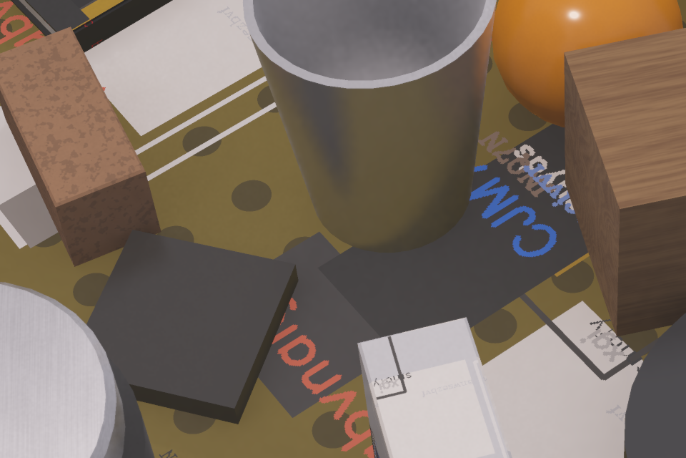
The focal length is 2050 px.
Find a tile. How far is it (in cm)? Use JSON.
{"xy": [191, 322], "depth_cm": 63.4}
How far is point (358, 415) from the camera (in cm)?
61.8
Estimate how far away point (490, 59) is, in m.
0.703
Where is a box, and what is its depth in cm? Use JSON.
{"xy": [75, 147], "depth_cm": 65.2}
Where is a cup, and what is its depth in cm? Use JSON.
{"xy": [384, 131], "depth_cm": 59.6}
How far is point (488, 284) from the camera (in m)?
0.644
